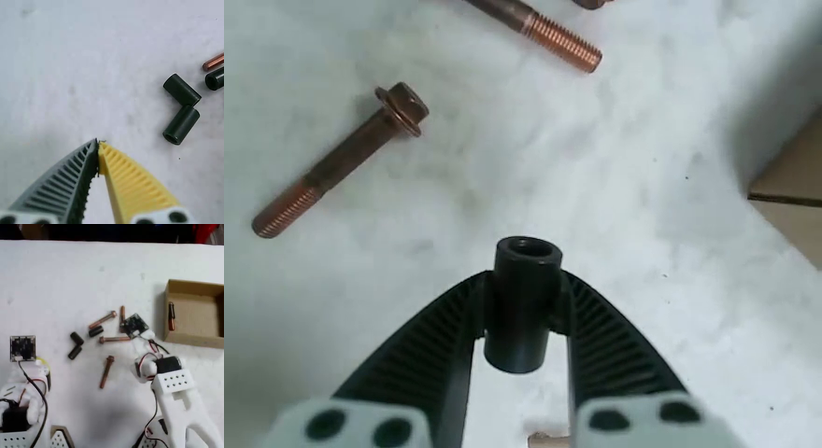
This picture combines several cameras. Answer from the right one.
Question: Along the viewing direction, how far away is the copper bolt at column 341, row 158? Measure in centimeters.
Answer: 14.1

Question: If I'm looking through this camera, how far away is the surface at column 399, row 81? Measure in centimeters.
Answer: 14.7

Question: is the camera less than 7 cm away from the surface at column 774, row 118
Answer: no

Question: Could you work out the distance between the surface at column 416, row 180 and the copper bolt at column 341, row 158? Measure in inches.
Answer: 1.0

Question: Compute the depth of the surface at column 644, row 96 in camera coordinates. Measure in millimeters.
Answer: 155

